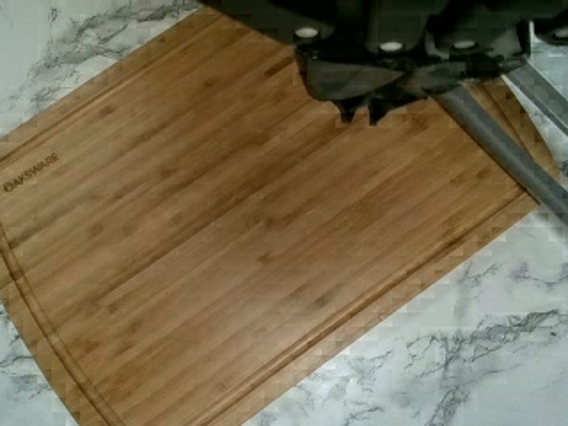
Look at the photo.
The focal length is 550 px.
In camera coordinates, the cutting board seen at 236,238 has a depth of 17 in.
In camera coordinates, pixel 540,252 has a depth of 17 in.
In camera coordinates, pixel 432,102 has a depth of 17 in.
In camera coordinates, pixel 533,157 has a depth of 17 in.
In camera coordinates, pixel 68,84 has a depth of 18 in.
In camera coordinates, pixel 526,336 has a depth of 17 in.
